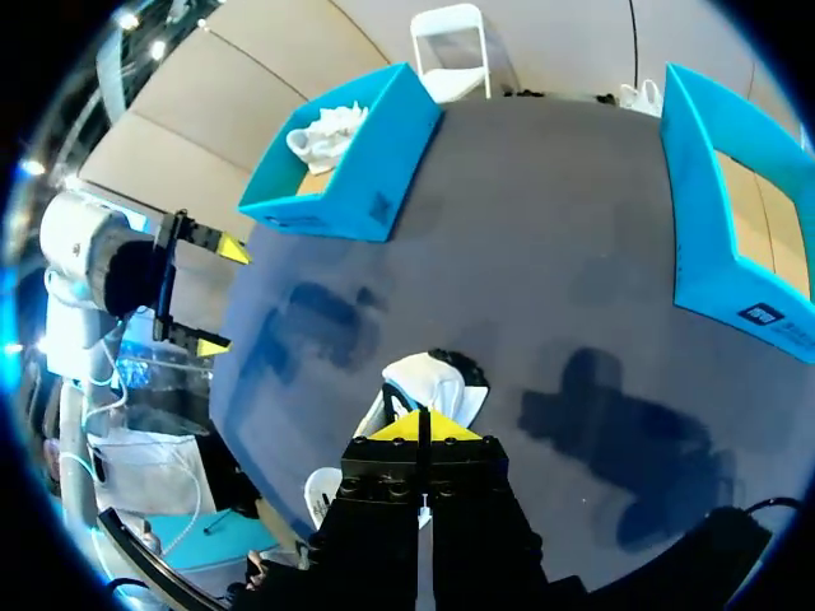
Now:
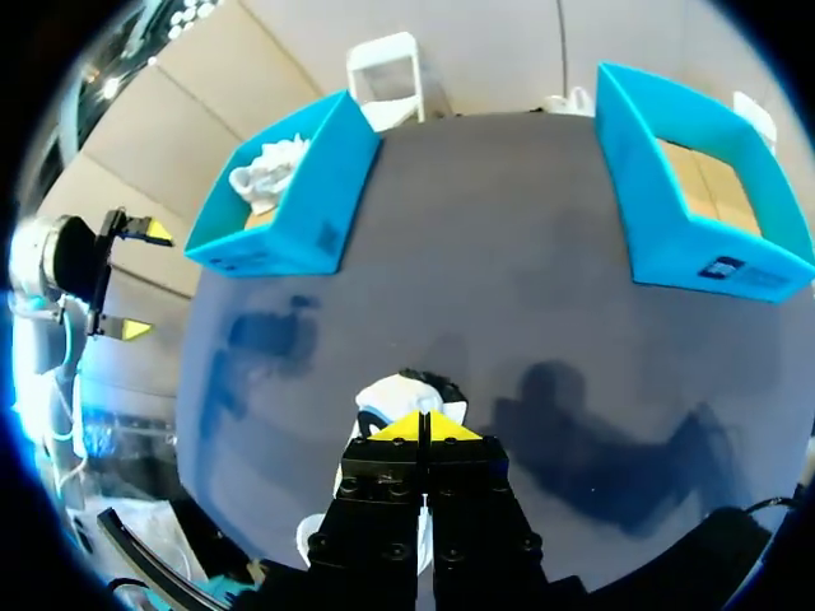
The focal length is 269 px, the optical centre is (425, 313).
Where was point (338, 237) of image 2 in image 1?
[391, 207]
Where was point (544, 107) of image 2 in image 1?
[614, 94]
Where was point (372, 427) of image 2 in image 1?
[394, 398]
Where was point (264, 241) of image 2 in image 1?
[317, 207]
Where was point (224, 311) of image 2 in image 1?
[275, 264]
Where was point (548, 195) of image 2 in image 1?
[604, 195]
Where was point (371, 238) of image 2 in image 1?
[424, 212]
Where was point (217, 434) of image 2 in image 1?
[253, 379]
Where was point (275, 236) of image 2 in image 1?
[328, 203]
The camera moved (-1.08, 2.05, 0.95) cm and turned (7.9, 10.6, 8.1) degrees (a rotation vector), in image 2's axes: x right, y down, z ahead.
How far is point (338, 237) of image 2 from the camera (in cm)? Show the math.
In image 1: (391, 207)
Lens distortion: small
Corrected for the turn = (391, 207) rotated by (-7.9, -10.6, -8.1) degrees = (329, 253)
Shift in y = 253 - 237 = 16 px
Pixels from centre = 253 - 313 = -60 px
Depth = (focal length * move down - pixels from centre * move ahead) / shift = (269 * 2.05 - (-60) * 0.95) / 16 = (551.45 - (-57)) / 16 = 608.45 / 16 = 38.0 cm
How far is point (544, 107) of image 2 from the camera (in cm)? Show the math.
In image 1: (614, 94)
Lens distortion: too large to triangulate
Depth ~ 113.9 cm
